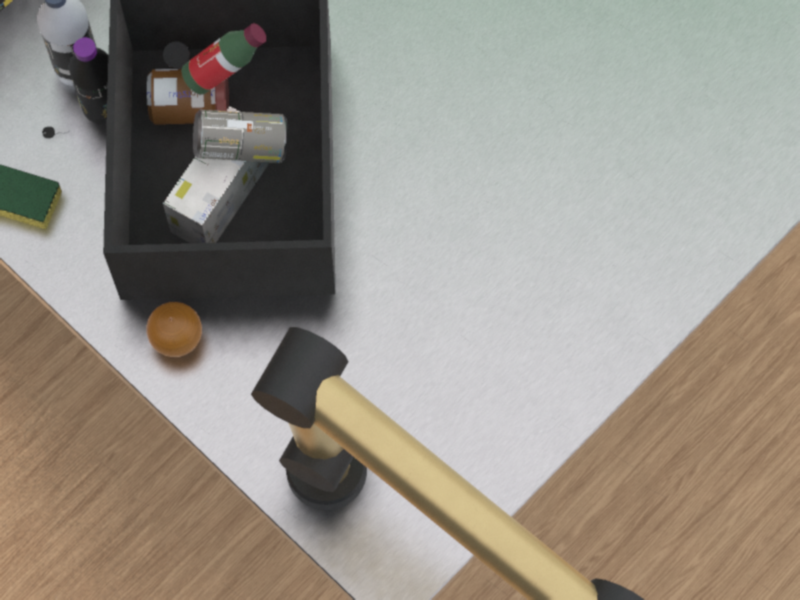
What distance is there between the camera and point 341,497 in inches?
102.82

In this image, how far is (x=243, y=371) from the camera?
8.899ft

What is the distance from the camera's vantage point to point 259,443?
267.5cm

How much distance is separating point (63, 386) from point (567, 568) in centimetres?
148.6

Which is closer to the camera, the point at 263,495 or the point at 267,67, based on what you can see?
the point at 263,495

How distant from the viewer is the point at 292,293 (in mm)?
2746

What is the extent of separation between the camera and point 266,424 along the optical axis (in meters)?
2.69

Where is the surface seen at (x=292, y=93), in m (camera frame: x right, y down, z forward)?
(-0.156, -0.299, 2.863)

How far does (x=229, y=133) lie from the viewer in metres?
2.66

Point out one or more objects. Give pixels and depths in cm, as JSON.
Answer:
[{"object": "bottle", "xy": [90, 79], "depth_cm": 272.9}, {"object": "can", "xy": [240, 136], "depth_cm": 266.1}]

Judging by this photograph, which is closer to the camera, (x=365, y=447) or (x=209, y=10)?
(x=365, y=447)

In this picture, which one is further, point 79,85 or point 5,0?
point 5,0

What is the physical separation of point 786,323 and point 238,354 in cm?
125.9

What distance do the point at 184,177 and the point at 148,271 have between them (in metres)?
0.14

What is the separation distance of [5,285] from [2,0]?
61.4cm

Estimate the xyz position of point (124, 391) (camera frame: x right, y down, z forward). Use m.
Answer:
(-0.492, 0.164, 3.531)

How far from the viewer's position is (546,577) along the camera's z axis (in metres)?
2.27

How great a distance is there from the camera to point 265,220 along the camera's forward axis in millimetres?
2791
